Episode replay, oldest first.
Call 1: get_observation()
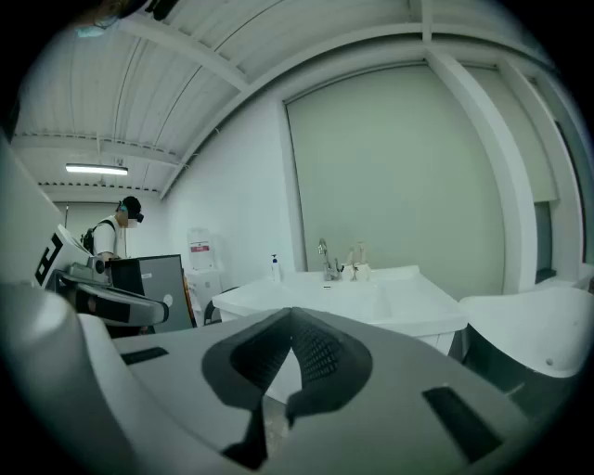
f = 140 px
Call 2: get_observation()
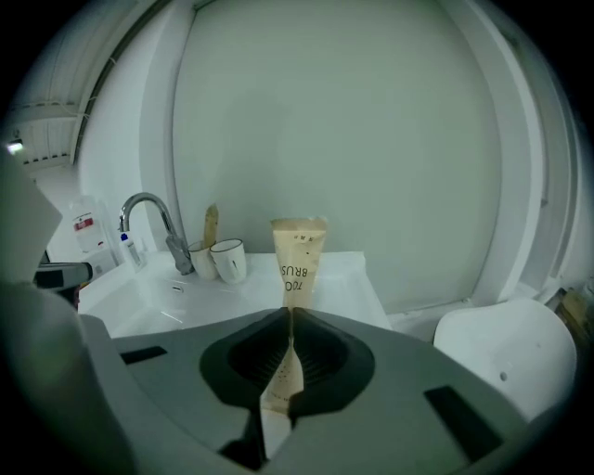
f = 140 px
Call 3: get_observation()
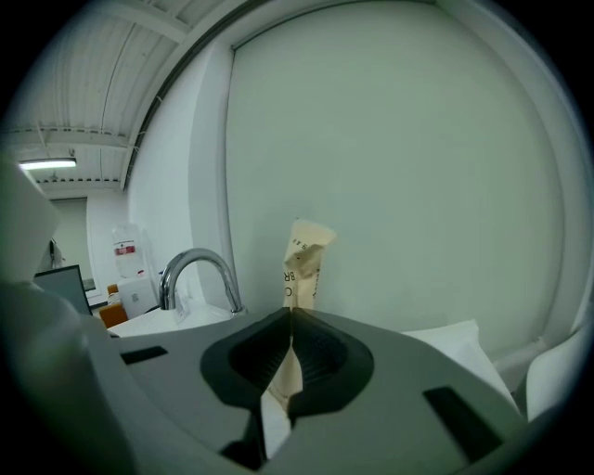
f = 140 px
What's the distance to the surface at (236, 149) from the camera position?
0.50 meters.
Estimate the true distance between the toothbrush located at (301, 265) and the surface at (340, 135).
0.41 meters.
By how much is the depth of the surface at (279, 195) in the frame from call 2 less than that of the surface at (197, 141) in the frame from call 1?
1.07 meters.
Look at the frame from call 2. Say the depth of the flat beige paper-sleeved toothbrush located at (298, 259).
0.12 meters.
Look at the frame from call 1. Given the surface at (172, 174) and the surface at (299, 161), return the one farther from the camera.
The surface at (172, 174).
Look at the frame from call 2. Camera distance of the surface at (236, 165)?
0.43 meters.
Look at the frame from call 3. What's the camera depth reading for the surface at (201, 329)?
0.07 meters.
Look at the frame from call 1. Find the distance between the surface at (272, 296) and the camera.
0.75 meters.
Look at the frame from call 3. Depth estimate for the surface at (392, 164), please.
0.29 meters.
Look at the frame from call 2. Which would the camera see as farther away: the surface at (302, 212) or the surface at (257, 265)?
The surface at (302, 212).
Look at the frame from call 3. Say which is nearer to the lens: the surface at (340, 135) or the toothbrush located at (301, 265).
The toothbrush located at (301, 265).
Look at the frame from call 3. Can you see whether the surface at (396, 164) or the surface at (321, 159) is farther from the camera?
The surface at (321, 159).
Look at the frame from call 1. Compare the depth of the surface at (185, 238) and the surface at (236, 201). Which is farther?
The surface at (185, 238).
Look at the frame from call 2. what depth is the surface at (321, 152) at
0.38 meters.
